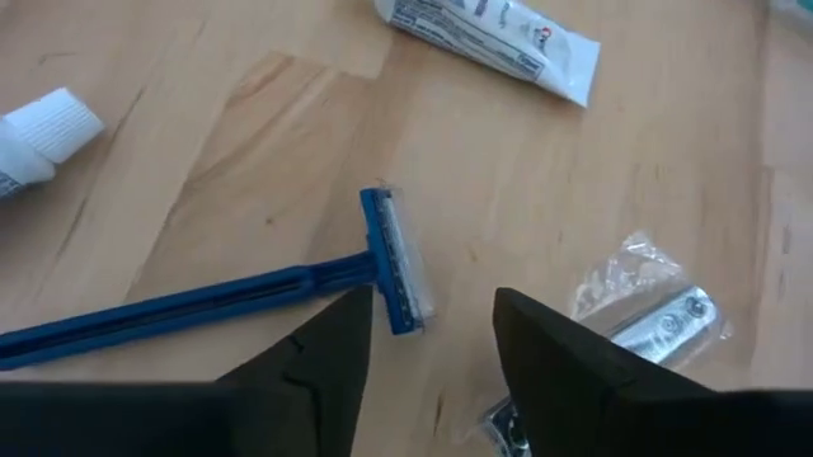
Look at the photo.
(1) Does a push to the left in the image carry the nearby toothpaste tube at pixel [489, 41] toward or away from the blue razor at pixel [254, 295]?
Solution: Toward.
(2) Reading the picture as a north-up map, is the nearby toothpaste tube at pixel [489, 41] further south than the blue razor at pixel [254, 295]?
Solution: No.
(3) If I tell a helper to swap the nearby toothpaste tube at pixel [489, 41] with the blue razor at pixel [254, 295], in which direction would they carry the blue razor at pixel [254, 295] across the image, right or left?
Solution: Right.
